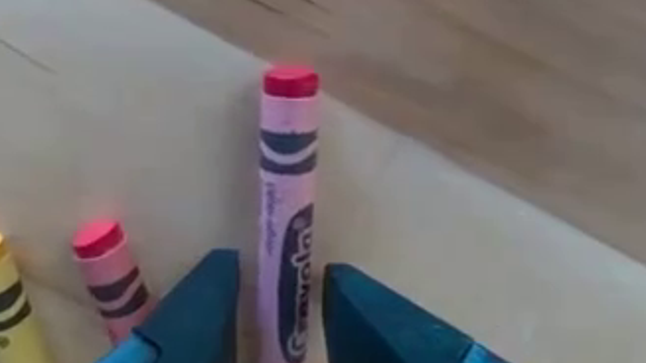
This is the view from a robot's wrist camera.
Operator: How far from the tips of my gripper is the red-pink crayon at pixel (283, 196)? I need it in cm. Format: JSON
Robot: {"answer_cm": 2.7}
